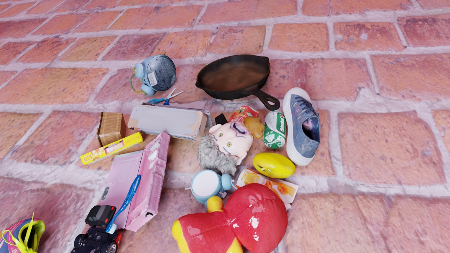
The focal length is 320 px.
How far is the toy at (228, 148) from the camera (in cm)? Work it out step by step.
Endpoints: (198, 147), (250, 147)
Physical size ≈ 11.9 cm
Size in pixels = 250 - 198 = 52 px
Distance = focal length · physical size / size in pixels = 320 · 11.9 / 52 = 73.2 cm
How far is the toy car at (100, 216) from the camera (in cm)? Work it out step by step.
Endpoints: (87, 215), (113, 215)
Physical size ≈ 5.5 cm
Size in pixels = 113 - 87 = 26 px
Distance = focal length · physical size / size in pixels = 320 · 5.5 / 26 = 67.7 cm
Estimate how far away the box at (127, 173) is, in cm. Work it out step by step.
Endpoints: (153, 139), (136, 231)
Physical size ≈ 21.5 cm
Size in pixels = √((153 - 136)² + (231 - 139)²) = 94 px
Distance = focal length · physical size / size in pixels = 320 · 21.5 / 94 = 73.2 cm
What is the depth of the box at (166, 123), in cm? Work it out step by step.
Endpoints: (130, 113), (214, 124)
Physical size ≈ 22.2 cm
Size in pixels = √((214 - 130)² + (124 - 113)²) = 85 px
Distance = focal length · physical size / size in pixels = 320 · 22.2 / 85 = 83.6 cm
